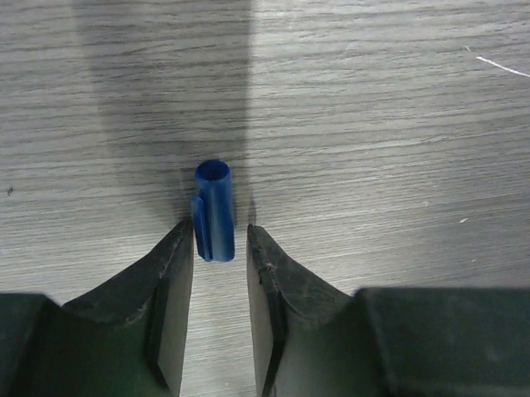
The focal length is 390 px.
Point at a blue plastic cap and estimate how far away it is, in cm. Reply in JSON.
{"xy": [212, 199], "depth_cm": 12.7}
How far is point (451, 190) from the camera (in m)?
0.156
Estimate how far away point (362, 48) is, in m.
0.104
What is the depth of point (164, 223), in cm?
14.3
